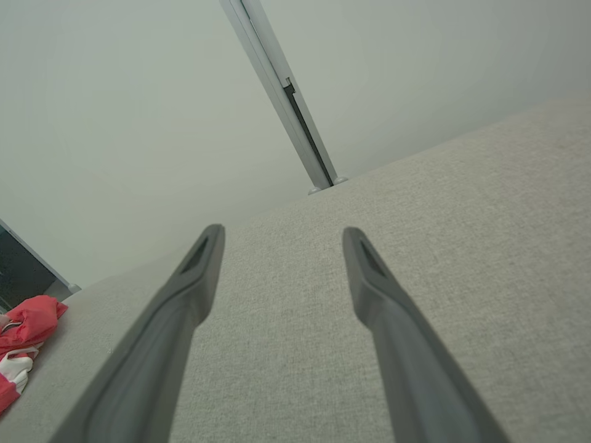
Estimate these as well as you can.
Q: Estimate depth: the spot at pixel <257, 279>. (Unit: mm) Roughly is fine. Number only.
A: 323
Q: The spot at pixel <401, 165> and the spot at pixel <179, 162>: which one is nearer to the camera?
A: spot at pixel <401, 165>
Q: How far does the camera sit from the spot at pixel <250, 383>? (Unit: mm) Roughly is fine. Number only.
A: 226
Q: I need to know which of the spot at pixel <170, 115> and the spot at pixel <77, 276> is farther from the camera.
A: spot at pixel <77, 276>
